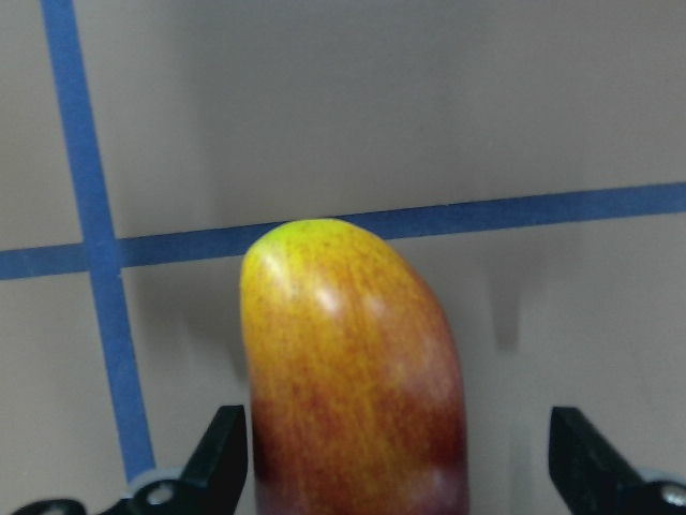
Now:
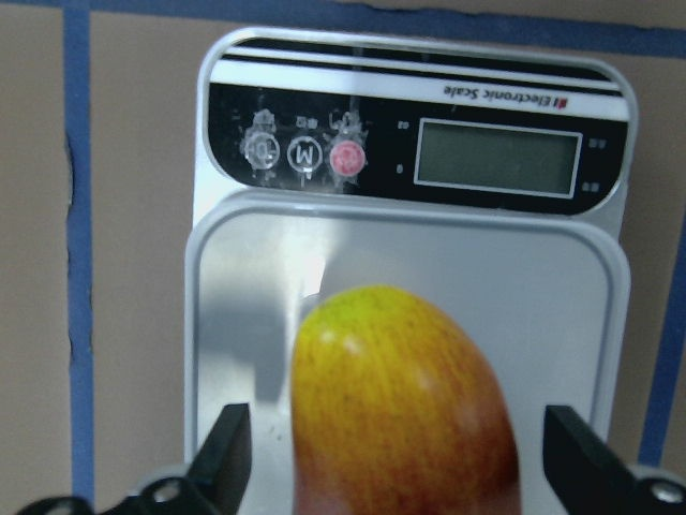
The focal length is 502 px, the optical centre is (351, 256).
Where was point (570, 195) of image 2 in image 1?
out of view
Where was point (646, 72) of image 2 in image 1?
out of view
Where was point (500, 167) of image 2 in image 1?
out of view
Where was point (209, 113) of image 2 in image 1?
out of view
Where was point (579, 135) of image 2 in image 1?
out of view
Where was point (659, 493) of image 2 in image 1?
on the gripper
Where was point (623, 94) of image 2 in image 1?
out of view
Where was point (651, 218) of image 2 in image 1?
out of view
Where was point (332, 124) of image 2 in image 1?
out of view
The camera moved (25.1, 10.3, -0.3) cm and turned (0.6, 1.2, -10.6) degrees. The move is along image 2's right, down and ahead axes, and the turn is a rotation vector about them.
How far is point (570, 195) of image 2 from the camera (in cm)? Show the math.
Match in image 1: out of view, so can't triangulate
Depth by eye ≈ 16.7 cm
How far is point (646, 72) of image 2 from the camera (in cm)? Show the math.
Match in image 1: out of view, so can't triangulate
Depth by eye ≈ 18.6 cm
